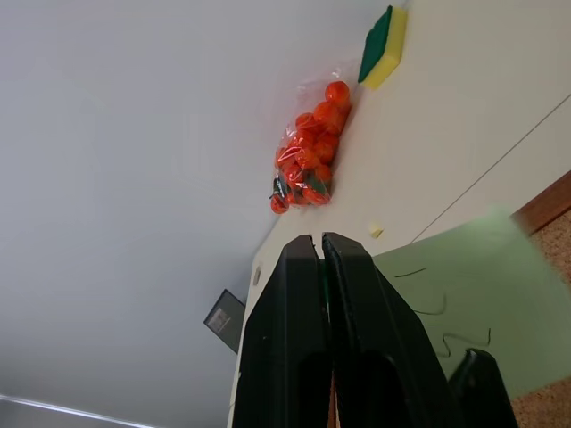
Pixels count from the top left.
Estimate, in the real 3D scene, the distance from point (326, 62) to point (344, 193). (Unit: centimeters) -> 25 cm.
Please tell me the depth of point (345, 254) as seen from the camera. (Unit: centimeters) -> 8 cm.
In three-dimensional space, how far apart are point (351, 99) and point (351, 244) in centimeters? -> 59 cm.
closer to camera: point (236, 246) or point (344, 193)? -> Point (344, 193).
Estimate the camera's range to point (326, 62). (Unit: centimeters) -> 60 cm.
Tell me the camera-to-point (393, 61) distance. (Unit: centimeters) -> 48 cm.
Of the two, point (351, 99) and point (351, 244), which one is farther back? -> Point (351, 99).
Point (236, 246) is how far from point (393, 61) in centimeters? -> 62 cm.
